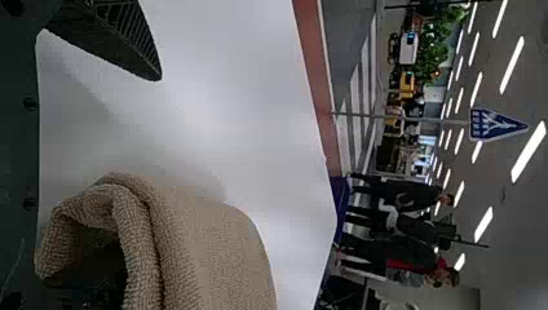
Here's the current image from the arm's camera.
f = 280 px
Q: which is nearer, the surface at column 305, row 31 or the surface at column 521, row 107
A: the surface at column 305, row 31
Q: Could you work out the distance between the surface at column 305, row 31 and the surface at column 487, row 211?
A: roughly 4.76 metres
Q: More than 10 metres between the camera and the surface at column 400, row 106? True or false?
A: false
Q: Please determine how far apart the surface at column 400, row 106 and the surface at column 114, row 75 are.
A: roughly 8.34 metres
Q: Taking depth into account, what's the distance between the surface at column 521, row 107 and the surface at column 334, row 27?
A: roughly 3.54 metres
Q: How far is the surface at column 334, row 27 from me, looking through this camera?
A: roughly 3.25 metres
